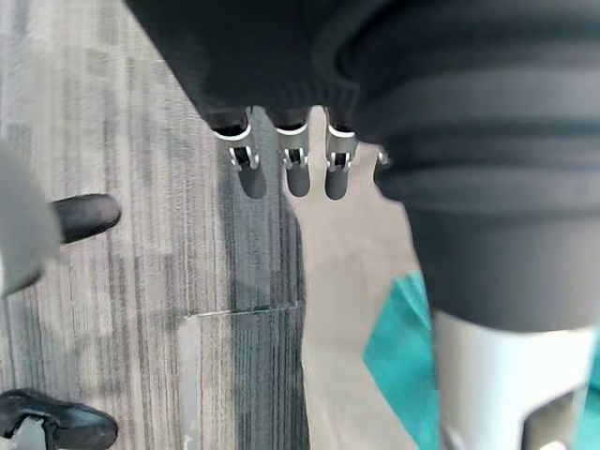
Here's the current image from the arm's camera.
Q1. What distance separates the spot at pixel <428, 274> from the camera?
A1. Around 56 millimetres.

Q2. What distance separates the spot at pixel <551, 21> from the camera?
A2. Around 35 millimetres.

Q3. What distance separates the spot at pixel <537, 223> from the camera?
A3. Around 43 millimetres.

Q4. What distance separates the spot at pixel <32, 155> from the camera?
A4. Around 511 millimetres.

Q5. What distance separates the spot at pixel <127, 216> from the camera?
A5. Around 571 millimetres.

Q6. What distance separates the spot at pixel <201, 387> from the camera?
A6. Around 646 millimetres.

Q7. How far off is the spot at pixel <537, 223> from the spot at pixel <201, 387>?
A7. Around 750 millimetres.

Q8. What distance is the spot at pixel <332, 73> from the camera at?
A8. Around 62 millimetres.

